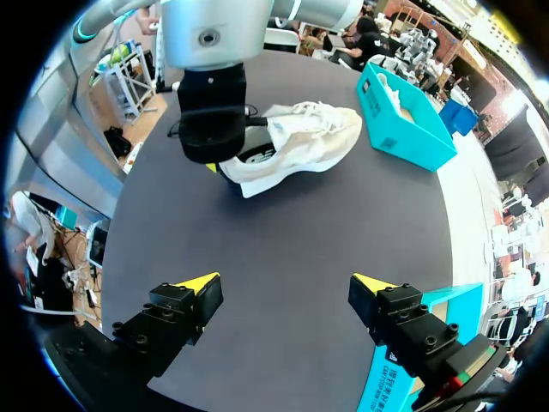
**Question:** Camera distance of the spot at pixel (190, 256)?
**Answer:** The spot at pixel (190, 256) has a depth from the camera of 11.7 inches.

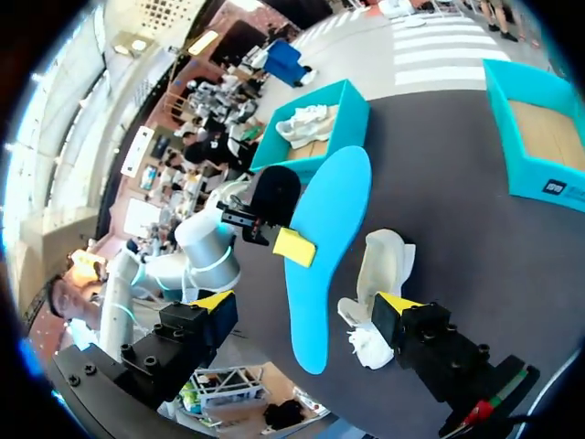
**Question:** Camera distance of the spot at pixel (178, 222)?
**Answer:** The spot at pixel (178, 222) has a depth from the camera of 91.4 inches.

